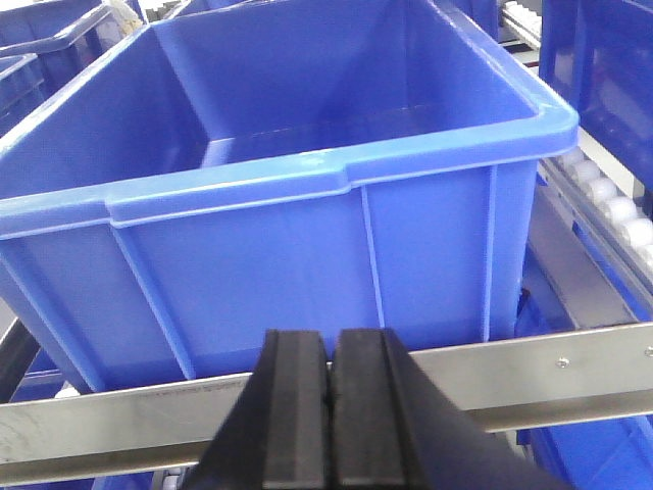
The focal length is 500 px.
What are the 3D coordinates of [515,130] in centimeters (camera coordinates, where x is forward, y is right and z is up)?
(24.7, 9.3, 4.8)

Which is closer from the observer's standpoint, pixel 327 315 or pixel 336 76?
pixel 327 315

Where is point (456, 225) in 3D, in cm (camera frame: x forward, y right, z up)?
(28.2, 7.3, 0.2)

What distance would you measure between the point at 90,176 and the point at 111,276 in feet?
0.569

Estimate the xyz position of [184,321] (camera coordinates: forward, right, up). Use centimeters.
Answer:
(31.7, -8.9, -5.9)

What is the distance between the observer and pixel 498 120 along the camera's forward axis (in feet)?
1.052

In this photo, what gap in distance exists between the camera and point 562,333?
327 mm

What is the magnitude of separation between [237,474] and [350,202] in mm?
205

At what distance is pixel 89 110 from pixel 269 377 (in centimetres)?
43.3

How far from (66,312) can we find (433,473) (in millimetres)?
304

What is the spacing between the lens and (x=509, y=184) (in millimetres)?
268

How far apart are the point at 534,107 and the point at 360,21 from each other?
1.398ft

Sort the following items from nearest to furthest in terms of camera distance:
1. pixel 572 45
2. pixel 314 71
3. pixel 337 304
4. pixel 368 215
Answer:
1. pixel 368 215
2. pixel 337 304
3. pixel 572 45
4. pixel 314 71

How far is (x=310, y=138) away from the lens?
67.2 centimetres

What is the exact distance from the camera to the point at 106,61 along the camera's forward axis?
510 millimetres

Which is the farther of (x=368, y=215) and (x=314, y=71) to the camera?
(x=314, y=71)

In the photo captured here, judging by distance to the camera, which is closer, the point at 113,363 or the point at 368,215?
the point at 368,215

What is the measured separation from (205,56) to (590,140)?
484 mm

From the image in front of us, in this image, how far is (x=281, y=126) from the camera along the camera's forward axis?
710mm

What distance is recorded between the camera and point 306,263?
0.963 ft

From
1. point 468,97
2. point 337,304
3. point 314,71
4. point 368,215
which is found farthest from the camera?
point 314,71

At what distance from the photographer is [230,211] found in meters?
0.268

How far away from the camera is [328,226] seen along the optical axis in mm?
277
